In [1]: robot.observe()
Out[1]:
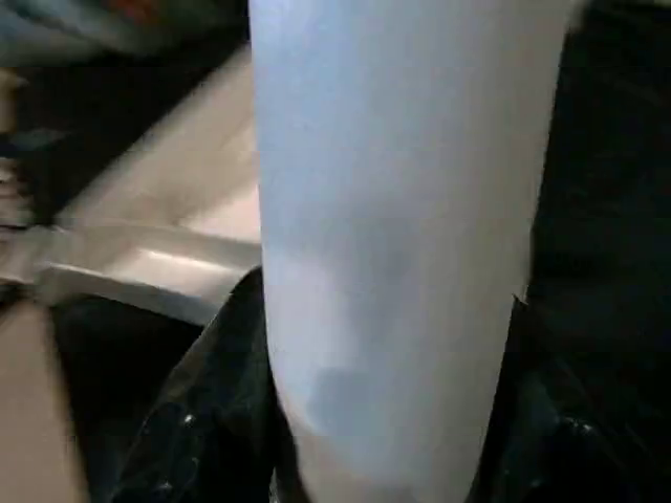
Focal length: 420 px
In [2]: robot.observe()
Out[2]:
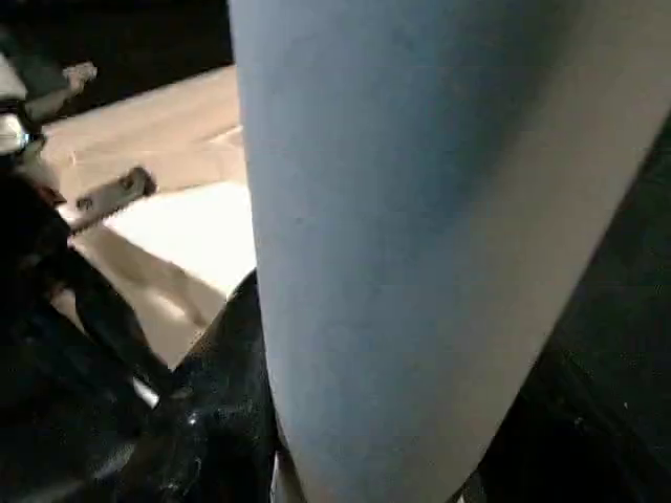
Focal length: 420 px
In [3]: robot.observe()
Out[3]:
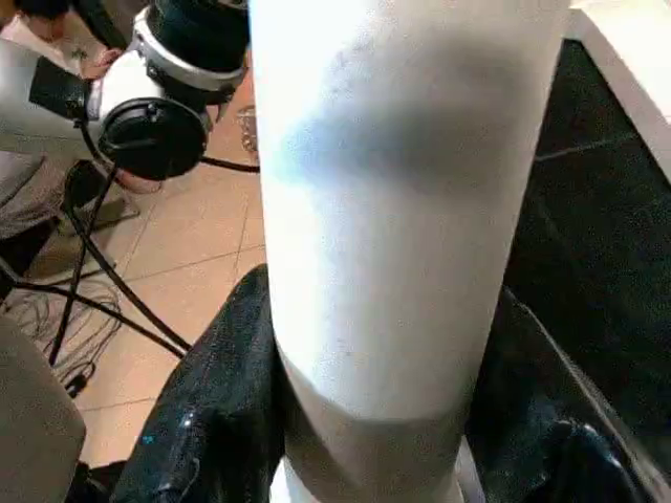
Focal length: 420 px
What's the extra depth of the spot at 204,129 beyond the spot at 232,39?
0.037 m.
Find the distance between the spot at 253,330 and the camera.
0.073 m.
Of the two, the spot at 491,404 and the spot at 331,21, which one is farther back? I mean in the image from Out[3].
The spot at 491,404.
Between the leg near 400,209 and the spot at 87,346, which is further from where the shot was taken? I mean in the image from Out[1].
The spot at 87,346.
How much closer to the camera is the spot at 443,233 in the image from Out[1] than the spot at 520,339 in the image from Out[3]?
0.020 m.
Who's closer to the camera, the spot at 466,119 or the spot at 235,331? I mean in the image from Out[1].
The spot at 466,119.
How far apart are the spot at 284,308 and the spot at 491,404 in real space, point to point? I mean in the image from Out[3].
0.042 m.
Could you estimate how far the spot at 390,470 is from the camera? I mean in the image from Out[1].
0.068 m.
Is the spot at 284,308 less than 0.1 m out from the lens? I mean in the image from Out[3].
Yes.
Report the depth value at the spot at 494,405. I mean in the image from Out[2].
0.065 m.
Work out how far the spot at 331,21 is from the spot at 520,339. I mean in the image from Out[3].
0.060 m.
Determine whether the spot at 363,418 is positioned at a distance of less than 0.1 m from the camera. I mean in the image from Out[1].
Yes.
